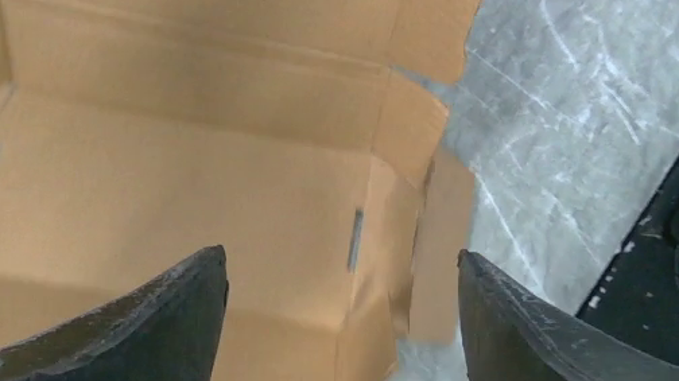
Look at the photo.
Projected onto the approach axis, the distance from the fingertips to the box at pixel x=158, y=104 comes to 13.1 cm.
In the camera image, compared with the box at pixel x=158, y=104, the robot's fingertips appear lower.
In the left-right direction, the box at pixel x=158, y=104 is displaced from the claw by 9.6 cm left.
